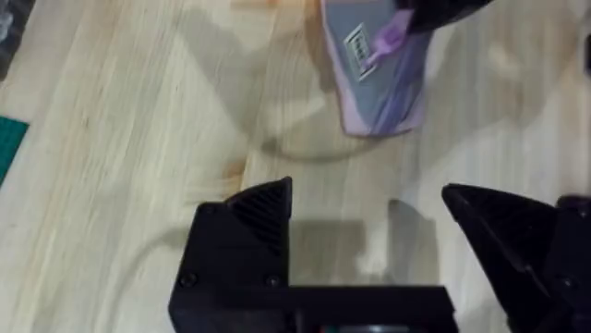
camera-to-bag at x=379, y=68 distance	26.2 cm
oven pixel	not in the image
